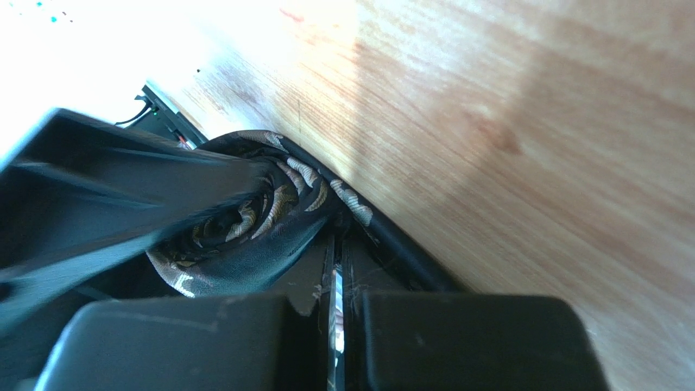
The spot at pixel (19,176) and the spot at pixel (319,89): which is further from the camera? -> The spot at pixel (19,176).
What is the true 3D distance from the spot at pixel (319,89) to the spot at pixel (215,159), in metres? -> 0.060 meters.
Please give distance of the spot at pixel (435,147) from the spot at pixel (24,339). (in metres) -> 0.166 meters.
Given 0.06 meters, is the spot at pixel (364,190) nearer the camera than that? Reply YES or NO. -> NO.
